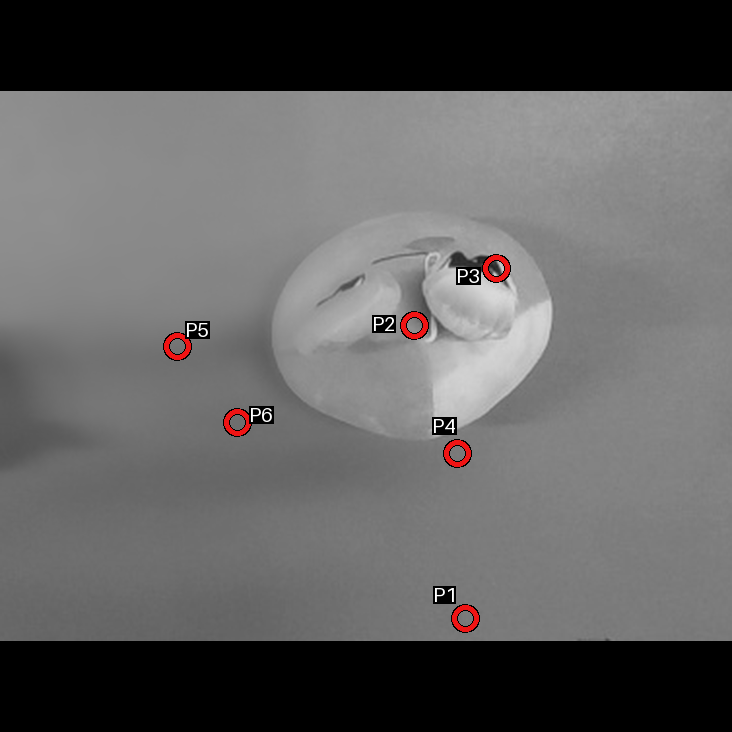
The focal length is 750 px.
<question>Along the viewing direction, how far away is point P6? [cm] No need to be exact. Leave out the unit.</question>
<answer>61</answer>
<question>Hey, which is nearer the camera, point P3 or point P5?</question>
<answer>point P3</answer>
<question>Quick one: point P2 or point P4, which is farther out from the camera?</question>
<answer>point P4</answer>
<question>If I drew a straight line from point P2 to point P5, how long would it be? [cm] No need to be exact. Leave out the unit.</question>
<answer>25</answer>
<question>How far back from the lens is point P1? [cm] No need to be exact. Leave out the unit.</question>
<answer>63</answer>
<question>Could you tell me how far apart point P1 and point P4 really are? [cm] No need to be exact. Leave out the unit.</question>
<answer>15</answer>
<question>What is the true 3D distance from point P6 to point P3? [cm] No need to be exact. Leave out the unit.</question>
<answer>29</answer>
